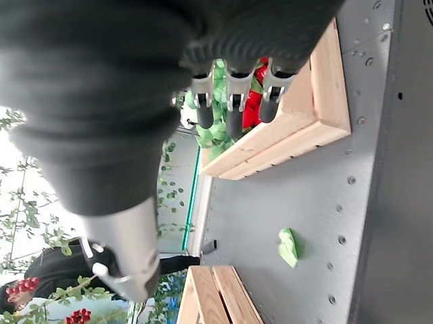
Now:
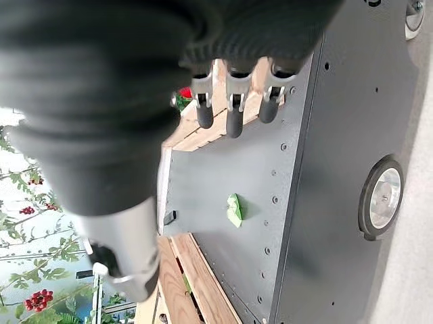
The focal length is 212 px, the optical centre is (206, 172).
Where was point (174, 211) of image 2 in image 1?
[215, 240]
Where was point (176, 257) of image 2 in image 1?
[219, 292]
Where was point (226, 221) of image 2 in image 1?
[277, 259]
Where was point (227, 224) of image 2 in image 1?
[279, 262]
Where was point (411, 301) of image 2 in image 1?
out of view
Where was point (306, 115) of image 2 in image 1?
[380, 147]
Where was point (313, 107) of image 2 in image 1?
[387, 138]
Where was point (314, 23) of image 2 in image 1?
on the gripper
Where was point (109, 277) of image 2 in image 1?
on the gripper
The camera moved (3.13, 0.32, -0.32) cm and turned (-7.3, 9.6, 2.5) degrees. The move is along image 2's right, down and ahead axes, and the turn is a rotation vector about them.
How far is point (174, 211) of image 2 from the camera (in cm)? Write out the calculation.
Same point in image 1: (215, 240)
Lens distortion: small
Corrected for the turn = (215, 240) rotated by (7.3, -9.6, -2.5) degrees = (182, 212)
Parallax in x = 182 - 174 = 8 px, too small to triangulate
Estimated depth ≈ 96.0 cm
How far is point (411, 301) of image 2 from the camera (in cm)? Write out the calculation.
Same point in image 1: out of view, so can't triangulate
Estimated depth ≈ 51.8 cm
